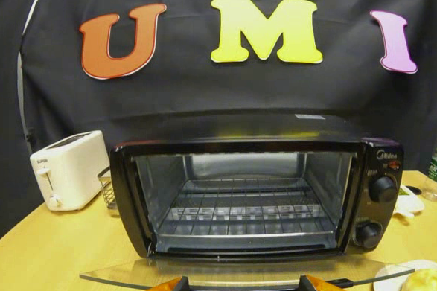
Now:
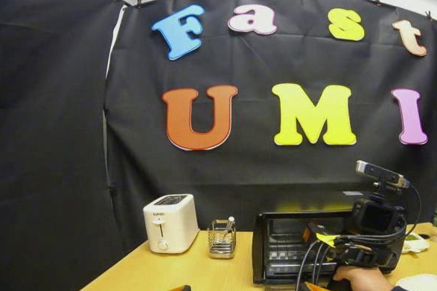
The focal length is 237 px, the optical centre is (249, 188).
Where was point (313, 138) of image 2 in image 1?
[263, 54]
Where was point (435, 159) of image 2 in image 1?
[424, 95]
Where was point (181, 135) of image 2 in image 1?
[97, 63]
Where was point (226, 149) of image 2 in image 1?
[151, 73]
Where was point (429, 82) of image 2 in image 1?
[418, 14]
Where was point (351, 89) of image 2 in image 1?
[316, 4]
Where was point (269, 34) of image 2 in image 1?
out of view
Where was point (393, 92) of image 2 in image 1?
[373, 13]
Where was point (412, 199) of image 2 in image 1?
[395, 141]
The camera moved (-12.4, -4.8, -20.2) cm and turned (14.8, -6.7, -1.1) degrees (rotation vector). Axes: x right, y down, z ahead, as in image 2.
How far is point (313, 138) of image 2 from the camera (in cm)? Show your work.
Same point in image 1: (263, 54)
Lens distortion: too large to triangulate
Depth ≈ 83.7 cm
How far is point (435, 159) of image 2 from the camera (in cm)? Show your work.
Same point in image 1: (424, 95)
Lens distortion: too large to triangulate
Depth ≈ 80.2 cm
